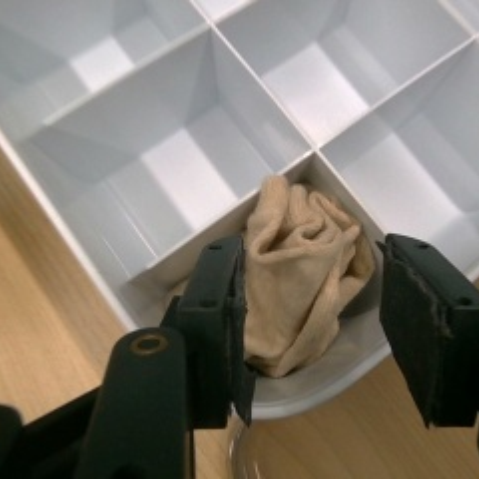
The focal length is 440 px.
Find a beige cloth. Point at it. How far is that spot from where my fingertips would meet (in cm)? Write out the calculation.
Where the fingertips would meet: pixel (311, 264), depth ≈ 11.2 cm
Beige cloth: pixel (308, 256), depth ≈ 13.1 cm
Ahead = object depth − fingertip depth = 13.1 − 11.2 = 1.9 cm
Right of the fingertips ≈ 0.1 cm
Down from the fingertips ≈ -0.1 cm
Distance = √(ahead² + right² + down²) = √(1.9² + 0.1² + (-0.1)²) = 1.9 cm
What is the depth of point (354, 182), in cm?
20.5
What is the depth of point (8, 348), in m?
0.185
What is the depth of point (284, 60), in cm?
21.6
